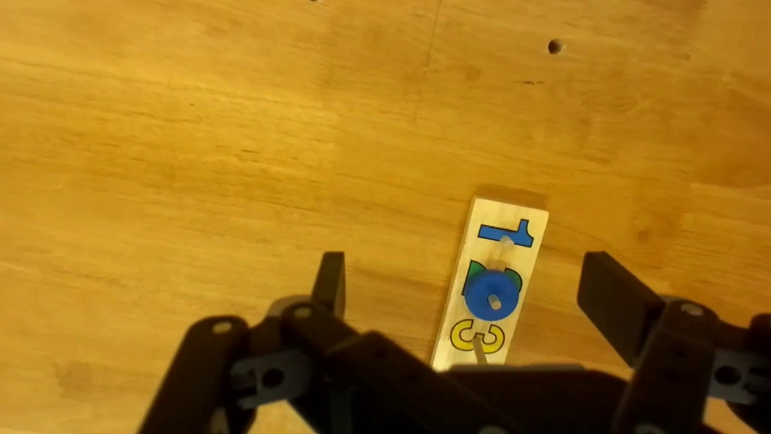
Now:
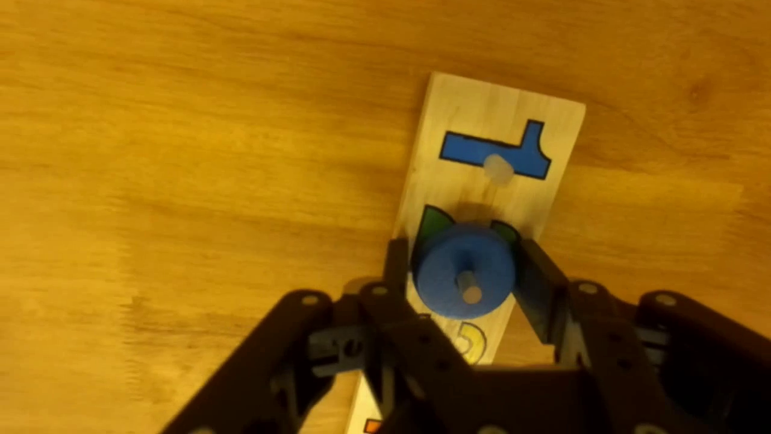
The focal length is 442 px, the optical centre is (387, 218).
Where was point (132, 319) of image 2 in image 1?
hidden
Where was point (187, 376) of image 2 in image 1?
hidden
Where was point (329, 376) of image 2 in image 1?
on the gripper
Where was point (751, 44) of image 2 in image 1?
[667, 215]
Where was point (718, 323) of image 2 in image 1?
on the gripper
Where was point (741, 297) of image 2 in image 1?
hidden
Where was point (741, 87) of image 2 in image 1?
[664, 234]
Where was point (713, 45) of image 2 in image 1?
[648, 214]
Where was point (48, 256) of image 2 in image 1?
hidden
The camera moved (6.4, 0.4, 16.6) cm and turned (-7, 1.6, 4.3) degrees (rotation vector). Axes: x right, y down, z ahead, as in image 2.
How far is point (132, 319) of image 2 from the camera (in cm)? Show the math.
Match in image 1: hidden, so can't triangulate
Depth ≈ 18.4 cm
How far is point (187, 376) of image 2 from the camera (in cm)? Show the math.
Match in image 1: hidden, so can't triangulate
Depth ≈ 19.6 cm
